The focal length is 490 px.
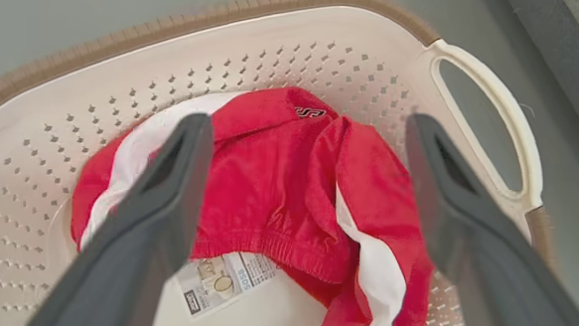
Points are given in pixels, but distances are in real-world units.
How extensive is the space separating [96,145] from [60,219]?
54mm

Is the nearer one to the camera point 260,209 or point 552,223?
point 260,209

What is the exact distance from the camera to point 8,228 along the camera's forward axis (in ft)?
0.801

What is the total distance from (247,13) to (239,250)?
0.149 meters

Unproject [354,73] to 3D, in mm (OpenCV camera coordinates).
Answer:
(43, -60, 318)

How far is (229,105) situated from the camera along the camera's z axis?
301 mm

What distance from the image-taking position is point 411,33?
0.280 metres

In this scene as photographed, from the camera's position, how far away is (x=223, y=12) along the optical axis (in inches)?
9.82

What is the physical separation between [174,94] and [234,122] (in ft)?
0.133

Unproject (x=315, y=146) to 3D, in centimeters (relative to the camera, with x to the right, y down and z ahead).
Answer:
(1.6, -1.0, 29.8)

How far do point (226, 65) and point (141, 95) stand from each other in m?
0.052

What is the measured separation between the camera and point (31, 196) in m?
0.263

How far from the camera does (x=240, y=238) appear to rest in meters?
0.306

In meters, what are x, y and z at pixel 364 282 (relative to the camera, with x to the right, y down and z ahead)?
(0.040, 0.063, 0.265)

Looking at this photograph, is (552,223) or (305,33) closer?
(305,33)

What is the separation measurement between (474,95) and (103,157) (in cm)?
31.3

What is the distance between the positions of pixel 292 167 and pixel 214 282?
0.099 meters

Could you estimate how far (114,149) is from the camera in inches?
11.58

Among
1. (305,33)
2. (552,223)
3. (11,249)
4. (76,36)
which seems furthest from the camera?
(552,223)

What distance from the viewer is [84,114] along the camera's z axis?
258mm

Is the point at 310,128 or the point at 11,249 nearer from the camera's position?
the point at 11,249

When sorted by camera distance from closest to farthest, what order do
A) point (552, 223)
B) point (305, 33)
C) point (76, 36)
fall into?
point (305, 33) → point (76, 36) → point (552, 223)

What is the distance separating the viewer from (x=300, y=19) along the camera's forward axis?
273 mm
